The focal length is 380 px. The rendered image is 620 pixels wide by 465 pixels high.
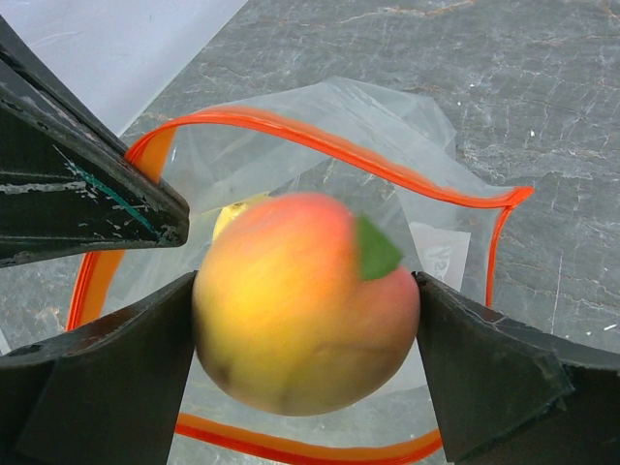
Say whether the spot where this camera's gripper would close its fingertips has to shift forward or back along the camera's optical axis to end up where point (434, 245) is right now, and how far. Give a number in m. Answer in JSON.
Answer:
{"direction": "forward", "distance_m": 0.156}

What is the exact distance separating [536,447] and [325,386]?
0.185 feet

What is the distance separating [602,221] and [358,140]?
0.695ft

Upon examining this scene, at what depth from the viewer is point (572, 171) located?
0.294 m

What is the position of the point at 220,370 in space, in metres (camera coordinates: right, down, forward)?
(-0.028, 0.042, 0.116)

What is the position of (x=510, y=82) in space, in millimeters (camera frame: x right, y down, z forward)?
(187, -141, 350)

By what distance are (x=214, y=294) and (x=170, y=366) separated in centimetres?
2.6

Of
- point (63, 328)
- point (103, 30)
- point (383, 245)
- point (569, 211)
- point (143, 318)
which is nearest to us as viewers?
point (143, 318)

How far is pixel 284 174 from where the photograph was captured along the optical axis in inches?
15.40

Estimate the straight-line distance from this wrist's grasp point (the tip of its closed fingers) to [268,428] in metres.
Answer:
0.192

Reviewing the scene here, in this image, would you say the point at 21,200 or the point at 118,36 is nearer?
the point at 21,200

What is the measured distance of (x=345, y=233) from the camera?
0.381ft

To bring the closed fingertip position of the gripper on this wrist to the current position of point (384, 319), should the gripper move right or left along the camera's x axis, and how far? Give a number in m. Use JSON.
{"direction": "right", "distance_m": 0.024}

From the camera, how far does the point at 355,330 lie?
11.0 cm

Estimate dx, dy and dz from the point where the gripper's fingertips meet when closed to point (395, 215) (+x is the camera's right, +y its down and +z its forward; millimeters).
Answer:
(77, -33, 180)

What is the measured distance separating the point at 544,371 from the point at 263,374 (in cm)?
7.3

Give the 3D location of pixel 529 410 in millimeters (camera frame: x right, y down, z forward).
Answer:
(41, 33, 69)

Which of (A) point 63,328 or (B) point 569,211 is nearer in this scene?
(B) point 569,211

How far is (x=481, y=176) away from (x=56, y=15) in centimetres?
55.3

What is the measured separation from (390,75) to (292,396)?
377mm

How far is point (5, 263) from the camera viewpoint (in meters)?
0.106

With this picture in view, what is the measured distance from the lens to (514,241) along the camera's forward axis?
0.286m

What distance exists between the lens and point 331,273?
0.110 meters

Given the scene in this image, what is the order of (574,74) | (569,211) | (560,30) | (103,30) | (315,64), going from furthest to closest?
1. (103,30)
2. (315,64)
3. (560,30)
4. (574,74)
5. (569,211)

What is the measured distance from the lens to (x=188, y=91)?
0.523 meters

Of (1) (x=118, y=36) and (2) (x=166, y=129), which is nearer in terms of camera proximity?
(2) (x=166, y=129)

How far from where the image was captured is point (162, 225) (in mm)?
123
